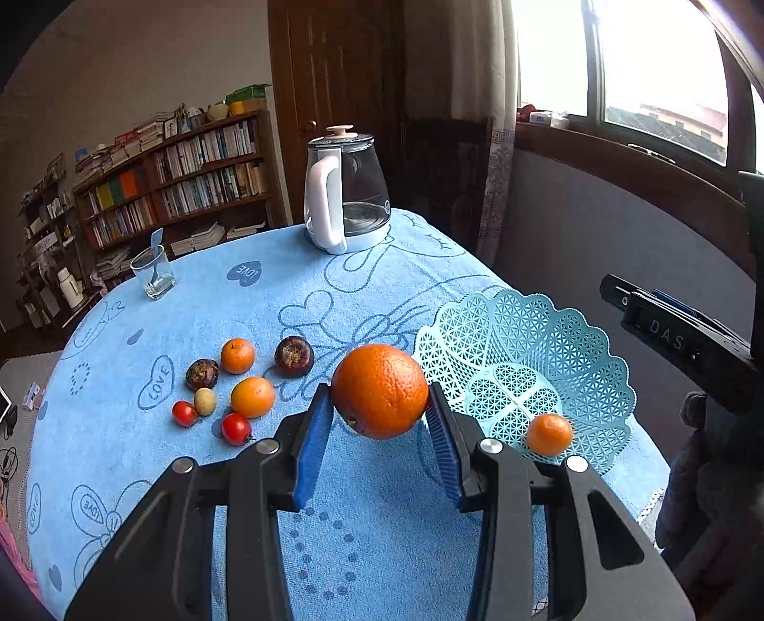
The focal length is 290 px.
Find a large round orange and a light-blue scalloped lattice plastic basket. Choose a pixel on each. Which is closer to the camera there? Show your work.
Large round orange: pixel (377, 382), depth ≈ 10.0 cm
Light-blue scalloped lattice plastic basket: pixel (507, 358), depth ≈ 29.5 cm
Depths: 10.0 < 29.5
Closer to the camera: large round orange
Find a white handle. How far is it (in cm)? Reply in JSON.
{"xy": [324, 177], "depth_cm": 36.0}
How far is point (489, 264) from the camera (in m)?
1.210
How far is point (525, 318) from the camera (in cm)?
29.4
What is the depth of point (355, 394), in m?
0.099
